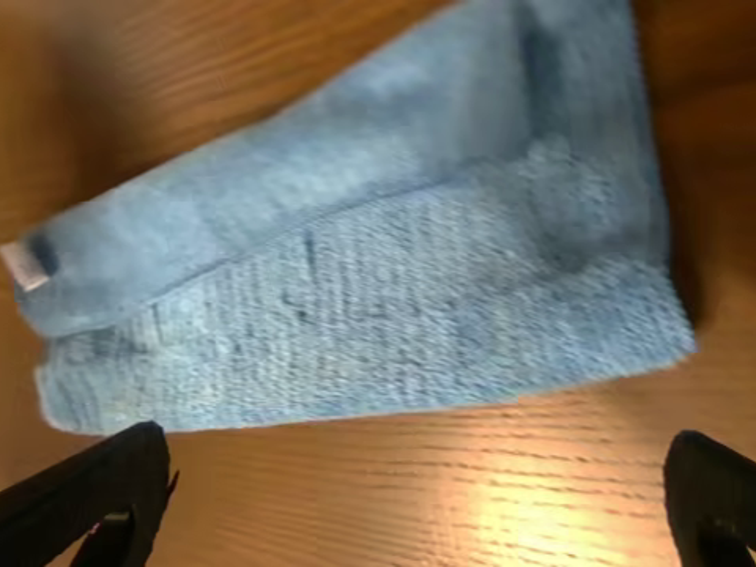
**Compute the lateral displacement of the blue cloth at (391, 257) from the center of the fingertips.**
left 0.3 inches

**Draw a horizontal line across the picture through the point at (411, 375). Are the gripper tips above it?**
no

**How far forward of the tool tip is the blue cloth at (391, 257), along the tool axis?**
3.9 inches

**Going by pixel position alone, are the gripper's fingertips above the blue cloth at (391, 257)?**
no

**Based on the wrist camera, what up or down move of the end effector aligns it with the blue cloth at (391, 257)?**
up 0.1 inches

